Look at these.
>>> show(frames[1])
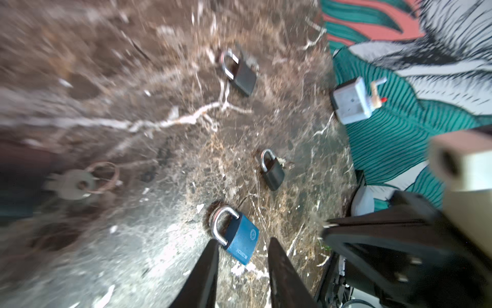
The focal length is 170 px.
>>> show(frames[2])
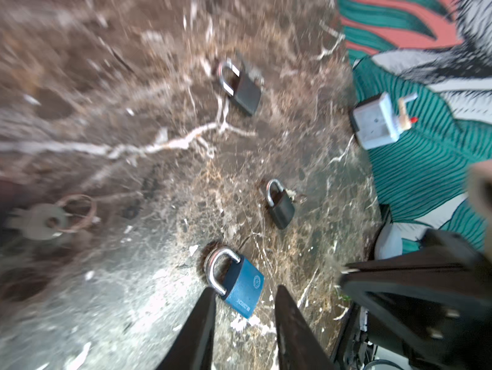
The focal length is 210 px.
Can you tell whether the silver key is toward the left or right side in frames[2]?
left

